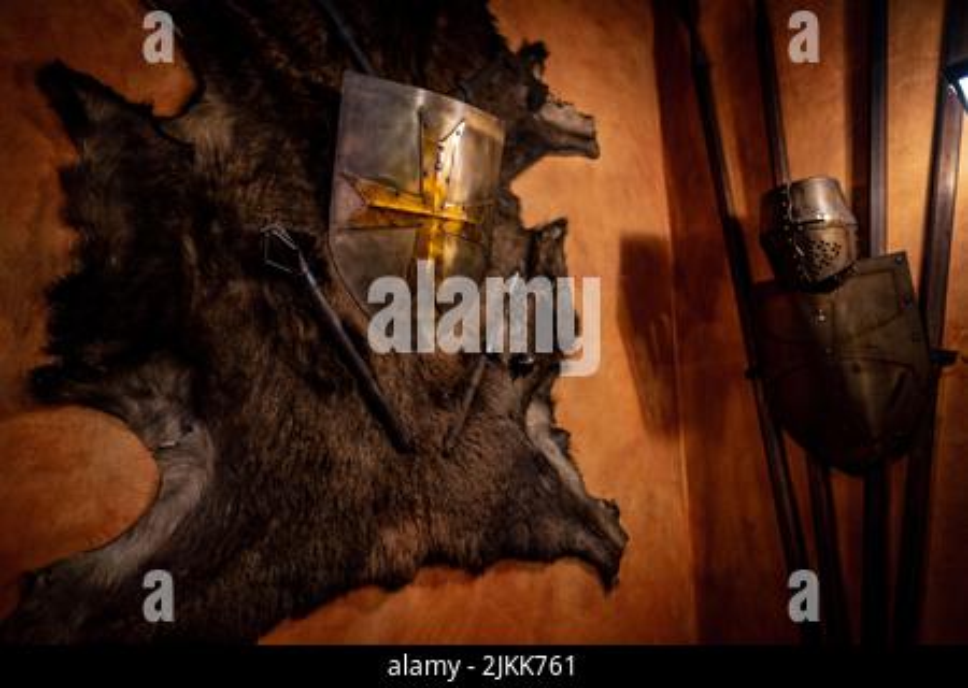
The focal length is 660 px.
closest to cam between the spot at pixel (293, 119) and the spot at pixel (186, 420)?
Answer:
spot at pixel (186, 420)
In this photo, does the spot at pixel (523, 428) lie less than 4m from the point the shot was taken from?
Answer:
yes
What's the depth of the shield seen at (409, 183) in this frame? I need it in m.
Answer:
1.76
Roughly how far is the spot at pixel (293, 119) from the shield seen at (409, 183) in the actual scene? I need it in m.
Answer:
0.34
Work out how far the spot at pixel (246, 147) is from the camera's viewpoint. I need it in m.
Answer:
1.63
